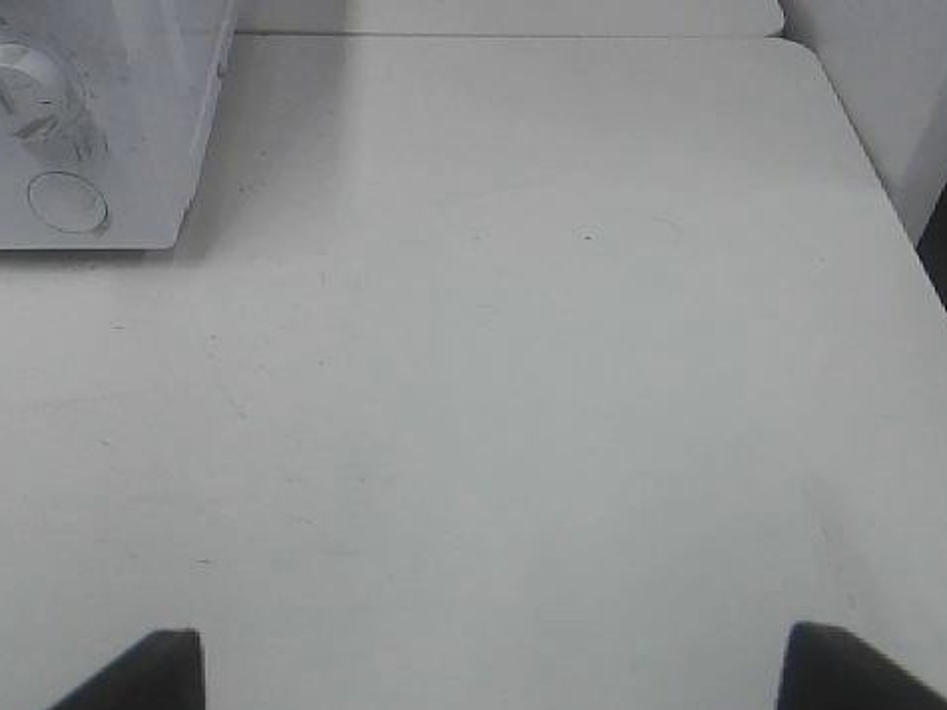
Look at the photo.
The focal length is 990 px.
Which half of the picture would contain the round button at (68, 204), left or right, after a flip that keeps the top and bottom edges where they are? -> right
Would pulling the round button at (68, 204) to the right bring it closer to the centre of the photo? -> yes
